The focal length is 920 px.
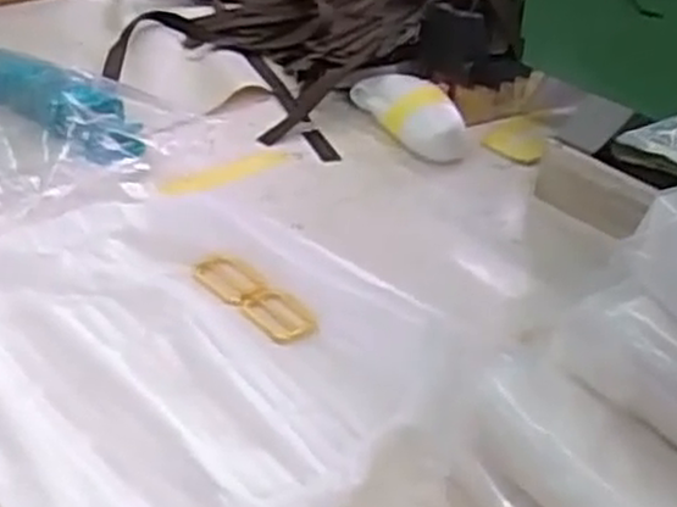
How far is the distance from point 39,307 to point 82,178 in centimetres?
13.1

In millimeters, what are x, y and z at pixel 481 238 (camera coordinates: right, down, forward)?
(105, -11, 677)

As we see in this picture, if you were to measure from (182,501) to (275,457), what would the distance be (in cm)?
5.4

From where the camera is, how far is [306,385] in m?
0.504

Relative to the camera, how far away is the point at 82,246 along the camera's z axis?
57.4 cm

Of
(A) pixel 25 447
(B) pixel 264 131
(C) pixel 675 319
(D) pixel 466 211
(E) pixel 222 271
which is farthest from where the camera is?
(B) pixel 264 131

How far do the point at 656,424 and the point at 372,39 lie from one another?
542 millimetres

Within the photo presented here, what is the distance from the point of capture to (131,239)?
0.590 meters

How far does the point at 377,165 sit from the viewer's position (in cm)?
73.4

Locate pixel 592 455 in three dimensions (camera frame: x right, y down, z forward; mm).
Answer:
(109, 87, 395)

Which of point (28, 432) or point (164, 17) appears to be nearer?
point (28, 432)

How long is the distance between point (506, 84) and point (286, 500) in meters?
0.486

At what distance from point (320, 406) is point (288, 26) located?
53.9cm

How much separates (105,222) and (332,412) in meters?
0.213

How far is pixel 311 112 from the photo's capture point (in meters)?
0.787

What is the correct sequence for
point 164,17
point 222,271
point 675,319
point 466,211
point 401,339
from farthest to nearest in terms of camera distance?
point 164,17 > point 466,211 > point 222,271 > point 401,339 > point 675,319

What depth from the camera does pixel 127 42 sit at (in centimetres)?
90.9

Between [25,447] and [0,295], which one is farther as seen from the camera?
[0,295]

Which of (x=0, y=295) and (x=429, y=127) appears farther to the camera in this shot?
(x=429, y=127)

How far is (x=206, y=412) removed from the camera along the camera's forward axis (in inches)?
19.01

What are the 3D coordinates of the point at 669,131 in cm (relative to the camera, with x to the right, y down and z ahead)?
(12.2, -4.5, 33.9)

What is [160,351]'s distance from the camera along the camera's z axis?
52.0 cm

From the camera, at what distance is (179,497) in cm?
42.5
